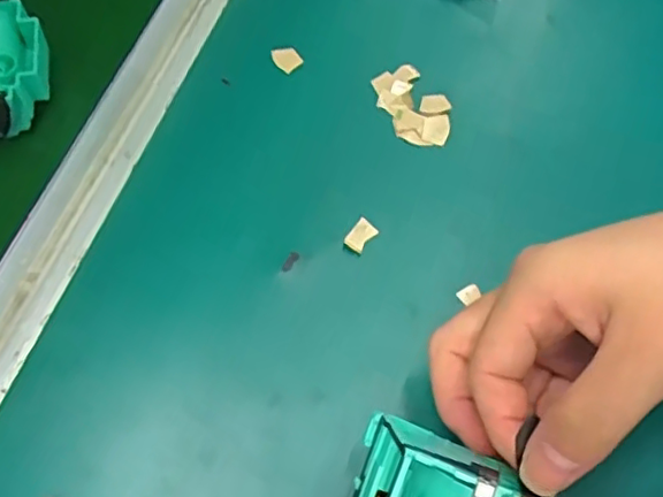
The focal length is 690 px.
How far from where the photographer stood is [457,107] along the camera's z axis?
387 millimetres

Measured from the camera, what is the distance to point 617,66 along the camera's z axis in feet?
1.37

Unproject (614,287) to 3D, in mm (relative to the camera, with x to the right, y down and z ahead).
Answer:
(92, 13, 225)

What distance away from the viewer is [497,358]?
24.4cm

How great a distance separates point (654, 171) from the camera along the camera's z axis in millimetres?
405

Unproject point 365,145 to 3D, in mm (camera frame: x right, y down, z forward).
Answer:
(19, -56, 376)

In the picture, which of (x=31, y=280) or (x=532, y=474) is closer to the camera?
(x=532, y=474)

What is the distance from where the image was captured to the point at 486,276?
0.35 metres

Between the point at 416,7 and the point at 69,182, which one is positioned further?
the point at 416,7

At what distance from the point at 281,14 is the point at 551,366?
259 millimetres

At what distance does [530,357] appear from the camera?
0.802 feet

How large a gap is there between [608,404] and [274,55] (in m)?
0.27

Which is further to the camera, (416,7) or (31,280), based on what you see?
(416,7)

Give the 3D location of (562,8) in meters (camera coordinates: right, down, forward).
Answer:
(0.139, -0.145, 0.416)

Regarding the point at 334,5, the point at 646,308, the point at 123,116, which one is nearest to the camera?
the point at 646,308

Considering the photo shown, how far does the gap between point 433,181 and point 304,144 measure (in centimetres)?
7.3

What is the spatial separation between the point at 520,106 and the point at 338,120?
0.360ft

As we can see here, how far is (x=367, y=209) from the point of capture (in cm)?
36.1

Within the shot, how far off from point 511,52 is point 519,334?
0.739ft

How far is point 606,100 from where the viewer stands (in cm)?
41.3

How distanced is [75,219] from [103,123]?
59 millimetres

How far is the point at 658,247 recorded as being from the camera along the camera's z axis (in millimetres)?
225

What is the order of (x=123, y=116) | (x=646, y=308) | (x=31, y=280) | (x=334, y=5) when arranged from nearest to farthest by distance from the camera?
1. (x=646, y=308)
2. (x=31, y=280)
3. (x=123, y=116)
4. (x=334, y=5)
